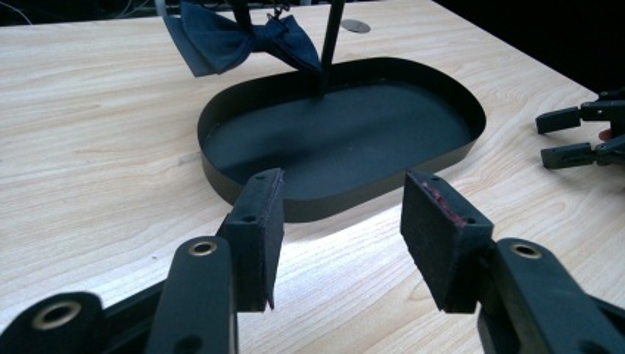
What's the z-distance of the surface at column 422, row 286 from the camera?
22.3 cm
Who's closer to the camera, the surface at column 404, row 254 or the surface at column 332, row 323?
The surface at column 332, row 323
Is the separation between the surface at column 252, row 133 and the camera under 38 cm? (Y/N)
Y
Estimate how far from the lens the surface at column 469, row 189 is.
29.5 cm
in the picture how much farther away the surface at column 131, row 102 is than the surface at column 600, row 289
6.2 cm
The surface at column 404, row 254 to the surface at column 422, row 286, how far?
2.6 cm
